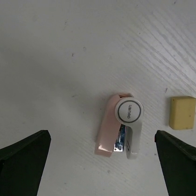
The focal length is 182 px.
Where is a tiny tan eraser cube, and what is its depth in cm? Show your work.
Position in the image: (183, 111)
Edges: (181, 129), (183, 96)
Apparent size = sqrt((183 - 181)**2 + (129 - 96)**2) = 33 px
Real size ~ 3.4 cm
Depth = focal length * real size / apparent size = 182 * 3.4 / 33 = 18.8 cm
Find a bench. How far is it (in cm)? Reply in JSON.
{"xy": [29, 55], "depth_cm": 16.2}
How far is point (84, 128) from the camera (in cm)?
18.7
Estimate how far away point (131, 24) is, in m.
0.162
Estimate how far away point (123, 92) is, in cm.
17.8
